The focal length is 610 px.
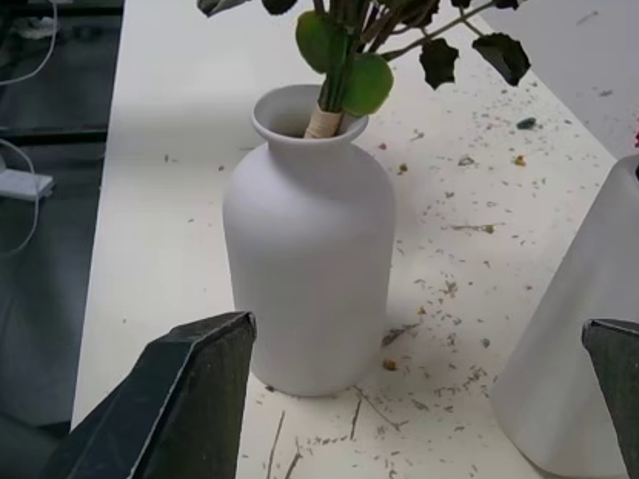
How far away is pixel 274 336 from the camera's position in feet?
0.905

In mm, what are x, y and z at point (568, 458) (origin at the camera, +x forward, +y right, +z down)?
(257, 112, 98)

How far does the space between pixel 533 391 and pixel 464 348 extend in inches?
2.94

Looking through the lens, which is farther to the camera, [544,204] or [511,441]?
[544,204]

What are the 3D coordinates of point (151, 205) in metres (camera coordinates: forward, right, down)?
(0.419, -0.112, -0.022)

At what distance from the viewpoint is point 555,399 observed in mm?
248

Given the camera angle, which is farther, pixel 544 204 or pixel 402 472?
pixel 544 204

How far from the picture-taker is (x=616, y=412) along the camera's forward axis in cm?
9.1

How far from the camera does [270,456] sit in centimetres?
28.0

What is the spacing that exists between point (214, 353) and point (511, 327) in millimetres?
293

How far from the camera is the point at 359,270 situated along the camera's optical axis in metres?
0.252

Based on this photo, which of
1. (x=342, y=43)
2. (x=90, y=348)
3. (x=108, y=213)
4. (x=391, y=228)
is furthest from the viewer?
(x=108, y=213)

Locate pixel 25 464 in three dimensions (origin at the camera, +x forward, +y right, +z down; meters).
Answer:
(0.440, -0.209, 0.161)

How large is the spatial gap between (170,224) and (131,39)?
11.57 inches

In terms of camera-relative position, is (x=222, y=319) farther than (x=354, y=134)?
No

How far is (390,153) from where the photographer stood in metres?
0.475

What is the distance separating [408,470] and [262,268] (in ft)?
0.387

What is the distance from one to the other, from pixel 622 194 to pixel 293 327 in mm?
143

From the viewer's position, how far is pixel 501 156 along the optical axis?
47.9 centimetres

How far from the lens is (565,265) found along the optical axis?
0.239 meters

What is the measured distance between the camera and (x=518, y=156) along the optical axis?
0.480m

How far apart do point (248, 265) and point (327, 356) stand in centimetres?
5.8

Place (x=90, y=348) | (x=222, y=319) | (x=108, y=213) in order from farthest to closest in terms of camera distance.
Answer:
(x=108, y=213) > (x=90, y=348) > (x=222, y=319)
